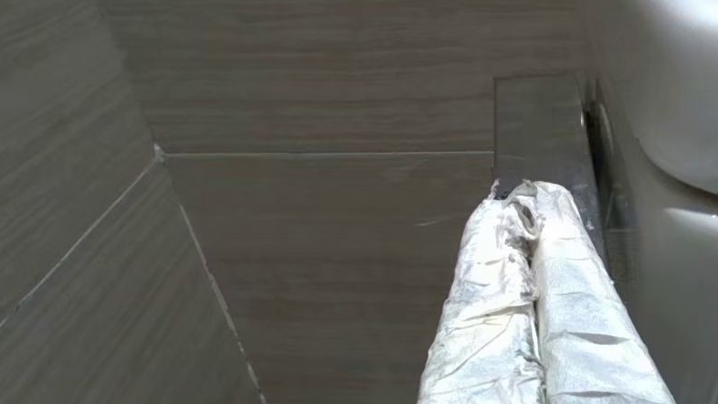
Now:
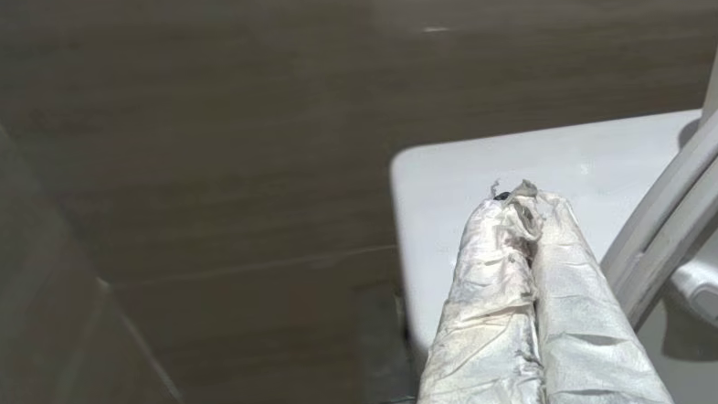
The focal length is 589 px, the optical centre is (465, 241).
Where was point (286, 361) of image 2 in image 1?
[366, 307]
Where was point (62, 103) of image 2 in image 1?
out of view
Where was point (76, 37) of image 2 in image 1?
out of view
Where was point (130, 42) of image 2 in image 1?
out of view
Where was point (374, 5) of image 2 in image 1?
out of view
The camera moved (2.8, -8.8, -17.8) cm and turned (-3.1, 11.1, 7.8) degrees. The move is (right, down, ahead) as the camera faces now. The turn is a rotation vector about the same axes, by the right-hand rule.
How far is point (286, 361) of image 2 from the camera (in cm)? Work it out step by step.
In image 1: (366, 307)
Lens distortion: small
With the camera's turn undone = (366, 307) rotated by (3.1, -11.1, -7.8) degrees = (253, 299)
Disparity in y = 299 − 361 = -62 px
Pixels from centre = 299 − 241 = 58 px
Depth = (focal length × move down − pixels from centre × move ahead) / disparity = (589 × (-8.8) − 58 × (-17.8)) / (-62) = (-5183.2 − (-1032.4)) / (-62) = -4150.8 / (-62) = 66.9 cm
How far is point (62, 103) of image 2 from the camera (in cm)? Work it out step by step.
In image 1: out of view, so can't triangulate
Depth ≈ 42.1 cm
